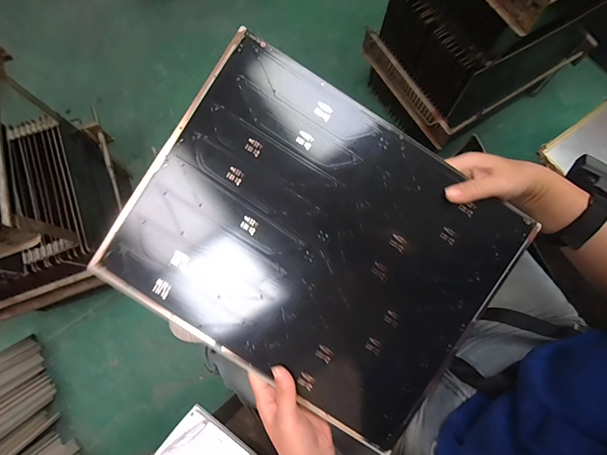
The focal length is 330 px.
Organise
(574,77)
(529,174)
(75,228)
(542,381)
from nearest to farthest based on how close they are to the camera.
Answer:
(542,381), (529,174), (75,228), (574,77)

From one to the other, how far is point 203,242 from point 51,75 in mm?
1239

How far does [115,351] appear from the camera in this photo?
0.958 meters

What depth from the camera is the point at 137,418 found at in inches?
35.61

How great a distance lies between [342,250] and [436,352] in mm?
152

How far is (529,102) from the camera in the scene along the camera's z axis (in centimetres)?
111.8

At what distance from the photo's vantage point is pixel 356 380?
34.9 centimetres

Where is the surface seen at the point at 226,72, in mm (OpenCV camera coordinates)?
(-80, -162, 361)

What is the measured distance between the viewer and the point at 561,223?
0.349 m

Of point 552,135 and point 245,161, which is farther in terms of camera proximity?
point 552,135

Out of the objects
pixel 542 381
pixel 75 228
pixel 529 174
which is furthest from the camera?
pixel 75 228

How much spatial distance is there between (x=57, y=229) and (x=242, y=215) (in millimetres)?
527

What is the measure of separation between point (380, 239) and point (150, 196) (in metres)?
0.251

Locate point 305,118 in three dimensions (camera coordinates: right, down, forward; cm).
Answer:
(0.4, -11.5, 35.7)

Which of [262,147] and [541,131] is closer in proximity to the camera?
[262,147]

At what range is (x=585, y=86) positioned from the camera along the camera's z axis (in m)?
1.128

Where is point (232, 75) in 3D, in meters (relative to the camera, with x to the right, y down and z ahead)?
(-0.074, -0.160, 0.360)

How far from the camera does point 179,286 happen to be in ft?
1.192

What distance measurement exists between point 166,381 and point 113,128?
84.6cm

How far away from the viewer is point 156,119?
1169 mm

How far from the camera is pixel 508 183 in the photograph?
328 mm

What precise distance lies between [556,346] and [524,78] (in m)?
1.059

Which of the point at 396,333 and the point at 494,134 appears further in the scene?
the point at 494,134
